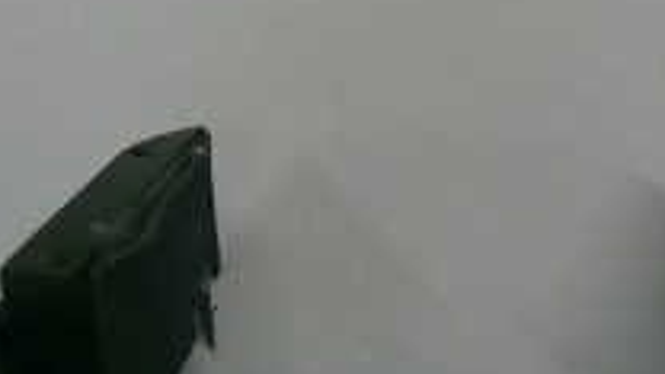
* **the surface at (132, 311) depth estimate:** 2.7 inches.
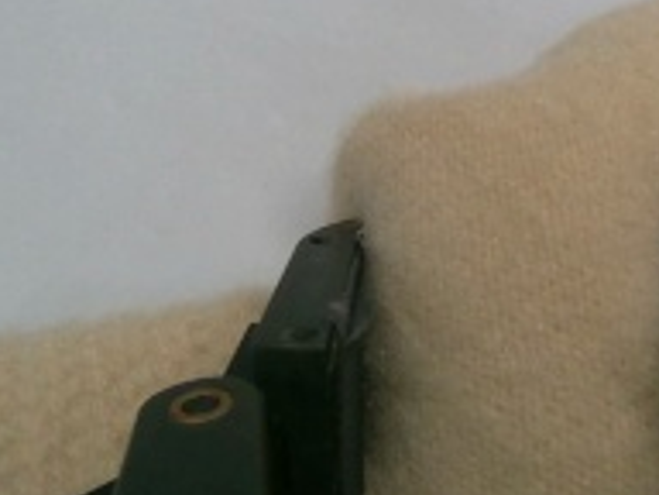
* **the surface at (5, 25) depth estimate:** 6.2 inches.
